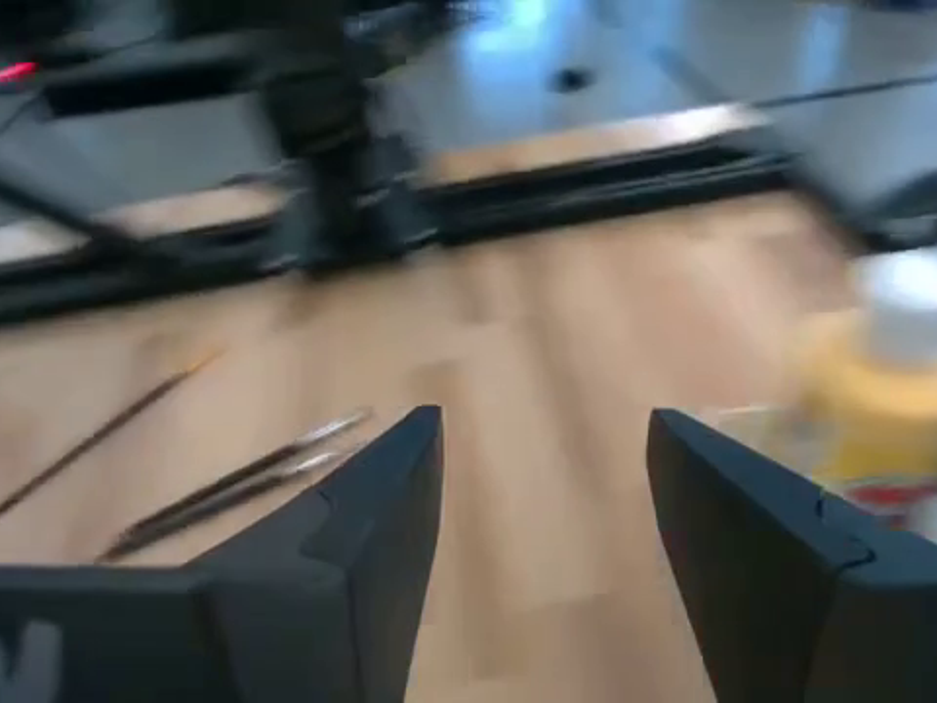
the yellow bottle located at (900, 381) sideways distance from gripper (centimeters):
10.4 right
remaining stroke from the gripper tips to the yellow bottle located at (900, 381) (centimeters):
6.8
